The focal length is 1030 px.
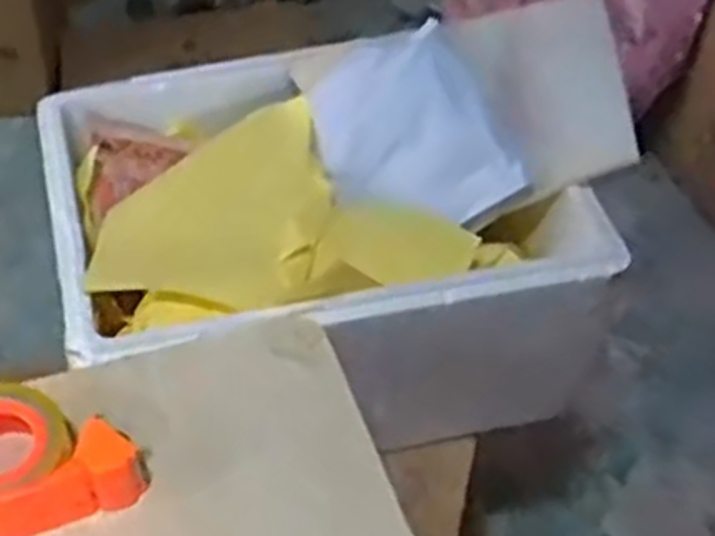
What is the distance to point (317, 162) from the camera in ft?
3.433

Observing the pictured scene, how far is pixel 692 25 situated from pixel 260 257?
41.63 inches

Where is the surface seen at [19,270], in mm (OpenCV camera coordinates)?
(-625, 4, 1859)

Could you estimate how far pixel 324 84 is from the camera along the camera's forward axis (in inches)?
40.46

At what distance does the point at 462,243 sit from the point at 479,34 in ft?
0.714

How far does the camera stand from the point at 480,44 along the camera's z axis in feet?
3.586

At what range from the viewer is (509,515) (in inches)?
58.78

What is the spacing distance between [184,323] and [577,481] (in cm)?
85.8

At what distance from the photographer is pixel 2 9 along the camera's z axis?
1.803m

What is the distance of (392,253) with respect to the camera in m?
1.068

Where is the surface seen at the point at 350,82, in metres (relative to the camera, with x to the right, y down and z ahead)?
(-0.008, -0.179, 1.019)

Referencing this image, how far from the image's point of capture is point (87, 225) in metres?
0.956

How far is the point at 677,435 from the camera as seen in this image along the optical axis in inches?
66.33

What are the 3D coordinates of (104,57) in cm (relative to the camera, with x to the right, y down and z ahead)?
(-52.7, -43.6, 213.8)

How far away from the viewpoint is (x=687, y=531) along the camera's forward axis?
1.508 meters

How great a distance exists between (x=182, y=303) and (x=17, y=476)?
221 millimetres

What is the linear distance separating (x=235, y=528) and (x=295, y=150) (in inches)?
17.25
